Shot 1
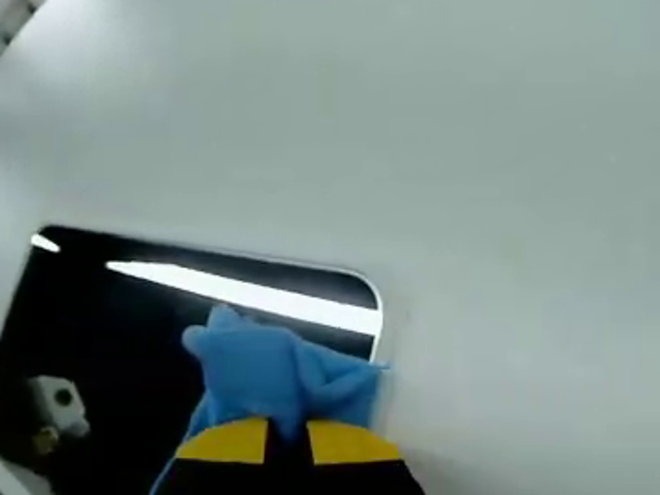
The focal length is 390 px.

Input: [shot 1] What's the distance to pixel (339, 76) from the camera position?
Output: 19.4cm
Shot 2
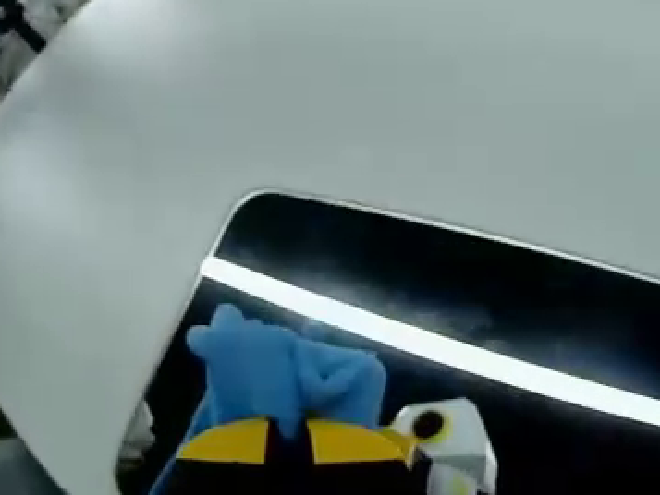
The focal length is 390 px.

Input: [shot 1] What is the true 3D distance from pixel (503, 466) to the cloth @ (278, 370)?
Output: 8.5cm
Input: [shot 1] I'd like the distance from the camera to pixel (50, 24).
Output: 43.0cm
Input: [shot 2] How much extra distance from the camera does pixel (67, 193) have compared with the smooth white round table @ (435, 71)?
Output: 4.1cm
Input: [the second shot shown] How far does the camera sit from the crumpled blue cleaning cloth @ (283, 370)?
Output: 11.1cm
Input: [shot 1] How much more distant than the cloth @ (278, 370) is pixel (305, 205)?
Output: 5.7cm
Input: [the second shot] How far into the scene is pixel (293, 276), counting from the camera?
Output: 15.5cm
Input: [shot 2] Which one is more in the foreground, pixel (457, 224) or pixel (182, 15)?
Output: Pixel (457, 224)
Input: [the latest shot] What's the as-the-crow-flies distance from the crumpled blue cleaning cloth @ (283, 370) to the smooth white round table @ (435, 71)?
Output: 17.1cm
